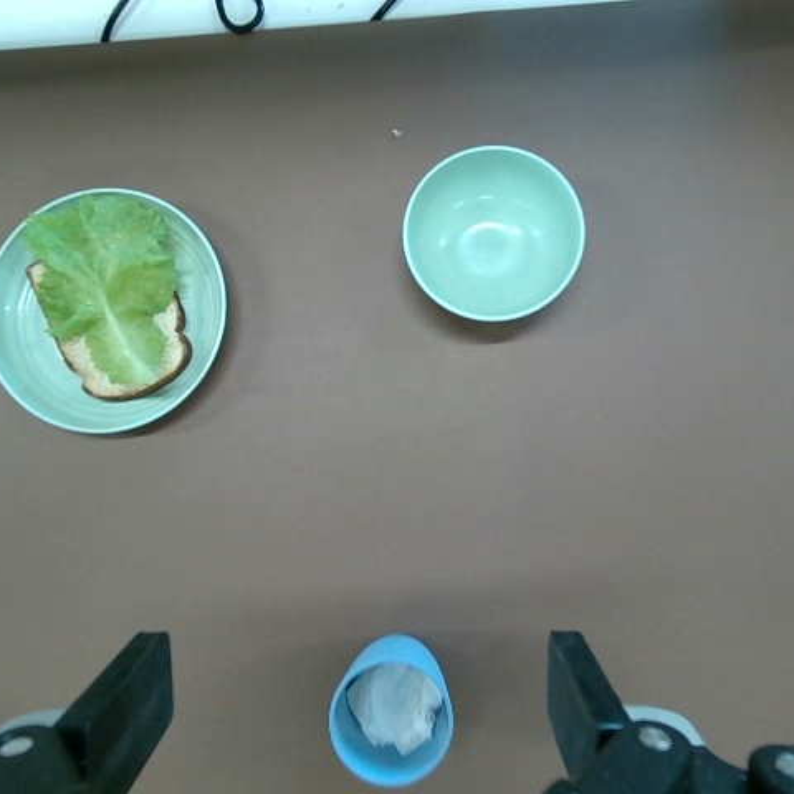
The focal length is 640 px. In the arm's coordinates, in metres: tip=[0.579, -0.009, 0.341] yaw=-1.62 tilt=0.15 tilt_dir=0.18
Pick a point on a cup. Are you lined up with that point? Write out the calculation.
Cup: pixel (376, 765)
Where the gripper would land: (405, 505)
Error right in the image: about -0.019 m
Error up in the image: about -0.161 m
Image right, in the arm's axes = (cos(yaw), sin(yaw)) = (cos(-1.62), sin(-1.62)) = (-0.049, -0.999)
Image up, in the arm's axes = (-sin(yaw), cos(yaw)) = (0.999, -0.049)
Move = error right * image right + error up * image up = -0.019 * (-0.049, -0.999) + (-0.161) * (0.999, -0.049) = (-0.160, 0.027) m
Goal = tip + move = (0.579, -0.009) + (-0.160, 0.027) = (0.419, 0.018) m
Length of the move = sqrt((-0.160)^2 + 0.027^2) = 0.162 m
Lined up (within 0.02 m)? 0.162 >= 0.02, so no
